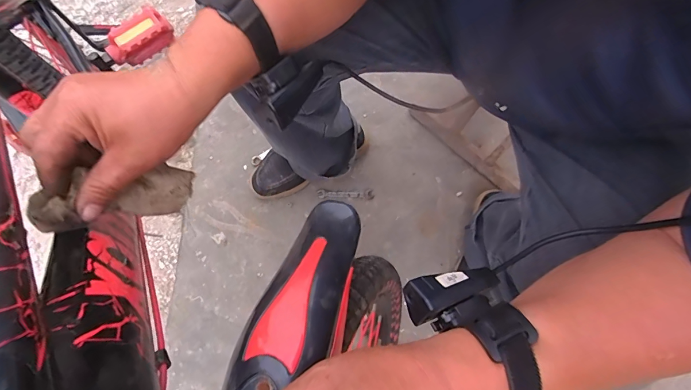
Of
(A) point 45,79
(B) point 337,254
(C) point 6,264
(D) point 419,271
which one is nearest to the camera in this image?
(C) point 6,264

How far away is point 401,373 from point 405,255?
0.56 metres

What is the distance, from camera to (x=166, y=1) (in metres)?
0.94

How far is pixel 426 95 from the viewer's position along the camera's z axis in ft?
2.68

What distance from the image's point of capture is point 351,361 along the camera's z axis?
225mm

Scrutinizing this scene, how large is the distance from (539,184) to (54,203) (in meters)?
0.44

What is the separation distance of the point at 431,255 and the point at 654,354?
0.55 metres

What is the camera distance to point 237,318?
0.73 metres

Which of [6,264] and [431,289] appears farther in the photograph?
[431,289]

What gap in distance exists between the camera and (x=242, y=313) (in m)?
0.73

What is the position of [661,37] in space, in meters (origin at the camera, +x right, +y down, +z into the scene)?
(0.165, -0.082, 0.192)

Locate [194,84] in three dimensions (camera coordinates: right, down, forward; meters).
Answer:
(-0.113, -0.083, 0.277)

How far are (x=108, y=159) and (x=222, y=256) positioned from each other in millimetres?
521

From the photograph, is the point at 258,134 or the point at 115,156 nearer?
the point at 115,156

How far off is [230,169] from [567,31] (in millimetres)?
699

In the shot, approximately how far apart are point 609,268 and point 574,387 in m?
0.08

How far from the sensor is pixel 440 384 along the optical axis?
0.712 ft

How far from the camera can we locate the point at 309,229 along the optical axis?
343mm

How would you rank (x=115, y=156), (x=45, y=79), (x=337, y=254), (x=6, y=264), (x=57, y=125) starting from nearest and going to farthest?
(x=6, y=264) → (x=57, y=125) → (x=115, y=156) → (x=337, y=254) → (x=45, y=79)

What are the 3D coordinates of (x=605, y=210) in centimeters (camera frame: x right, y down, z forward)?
(24.0, 1.5, 34.1)

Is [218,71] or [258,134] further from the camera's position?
[258,134]

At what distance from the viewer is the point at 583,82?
25.6cm

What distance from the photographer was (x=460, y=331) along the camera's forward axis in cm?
24.5
